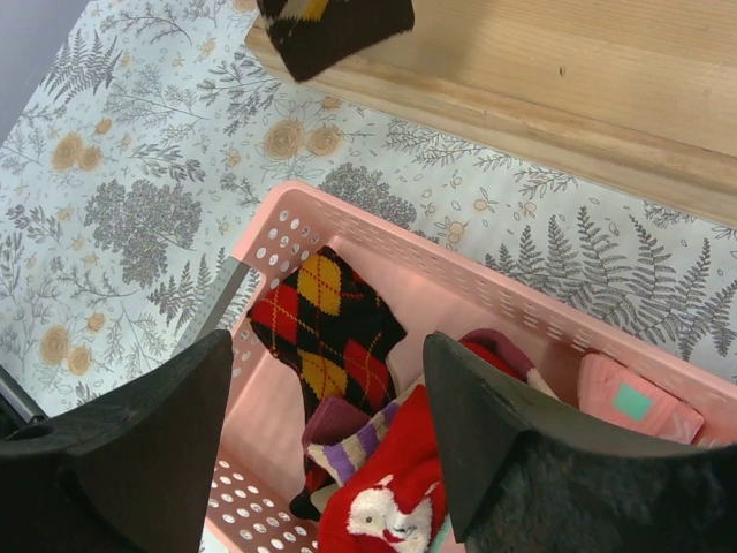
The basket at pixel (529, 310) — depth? 28 centimeters
